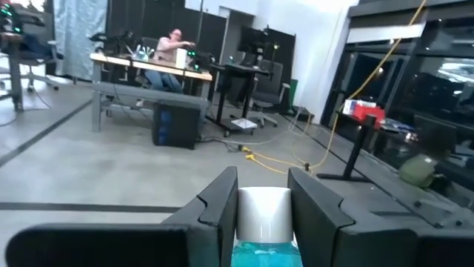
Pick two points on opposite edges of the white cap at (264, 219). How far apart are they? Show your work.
Real size ≈ 2.0 cm
Edge pixels: (264, 187), (264, 242)
Apparent size = 242 - 187 = 55 px
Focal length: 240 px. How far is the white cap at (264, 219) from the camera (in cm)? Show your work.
Distance from the camera = focal length · real size / apparent size = 240 · 2.0 / 55 = 8.7 cm
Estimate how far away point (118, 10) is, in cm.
384.2
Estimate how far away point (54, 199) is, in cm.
154.9
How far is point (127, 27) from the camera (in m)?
3.942
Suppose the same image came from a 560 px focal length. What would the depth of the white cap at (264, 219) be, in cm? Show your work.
Distance from the camera = focal length · real size / apparent size = 560 · 2.0 / 55 = 20.4 cm
